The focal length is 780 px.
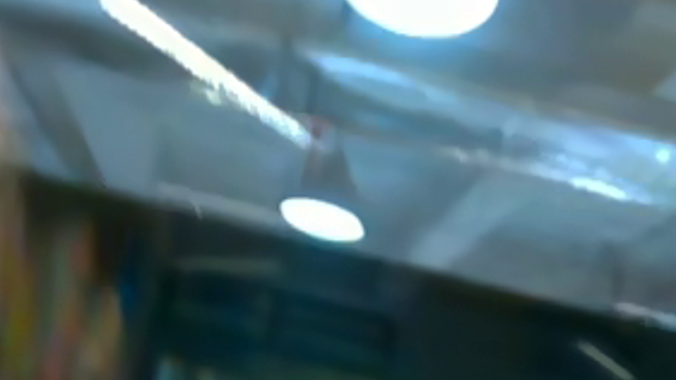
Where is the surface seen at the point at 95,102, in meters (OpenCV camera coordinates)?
(-0.369, -0.132, 1.184)

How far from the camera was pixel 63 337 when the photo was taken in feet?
3.235

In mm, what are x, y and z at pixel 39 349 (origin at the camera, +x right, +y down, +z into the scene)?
(-387, 206, 976)

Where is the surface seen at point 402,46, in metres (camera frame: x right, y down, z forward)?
(0.102, -0.226, 1.286)

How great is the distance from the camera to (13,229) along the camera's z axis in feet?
3.346

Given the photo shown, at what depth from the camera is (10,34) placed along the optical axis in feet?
3.870

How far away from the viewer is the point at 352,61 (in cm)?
127.2

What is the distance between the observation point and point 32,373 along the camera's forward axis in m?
0.966

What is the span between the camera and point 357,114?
127.7cm

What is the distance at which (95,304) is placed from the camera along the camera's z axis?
100.6 centimetres

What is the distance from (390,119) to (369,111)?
0.121 ft

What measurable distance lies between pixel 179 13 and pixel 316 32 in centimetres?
21.6

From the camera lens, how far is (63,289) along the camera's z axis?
100.6 cm

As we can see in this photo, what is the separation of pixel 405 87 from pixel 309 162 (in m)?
0.202

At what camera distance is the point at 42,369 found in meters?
0.969

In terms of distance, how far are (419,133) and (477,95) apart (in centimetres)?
11.8

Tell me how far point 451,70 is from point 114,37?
21.06 inches
